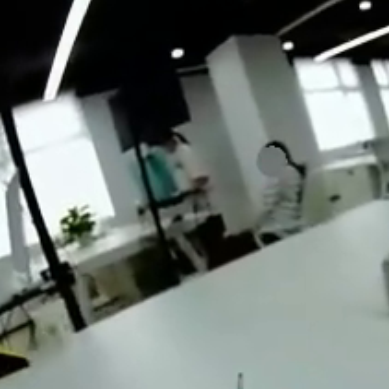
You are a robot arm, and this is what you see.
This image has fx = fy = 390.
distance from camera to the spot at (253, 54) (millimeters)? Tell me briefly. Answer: The spot at (253, 54) is at a depth of 4113 millimeters.
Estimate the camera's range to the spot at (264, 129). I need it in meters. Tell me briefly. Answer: The camera sees the spot at (264, 129) at a depth of 4.082 meters.
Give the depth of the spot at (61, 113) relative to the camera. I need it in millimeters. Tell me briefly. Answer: From where the picture was taken, the spot at (61, 113) is about 4358 millimeters away.
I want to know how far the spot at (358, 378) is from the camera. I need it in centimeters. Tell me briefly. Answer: Relative to the camera, the spot at (358, 378) sits at a depth of 30.1 centimeters.
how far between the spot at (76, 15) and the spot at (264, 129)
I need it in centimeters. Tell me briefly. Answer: Between the spot at (76, 15) and the spot at (264, 129), the distance is 227.9 centimeters.
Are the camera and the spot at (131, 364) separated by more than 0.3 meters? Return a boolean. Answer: true
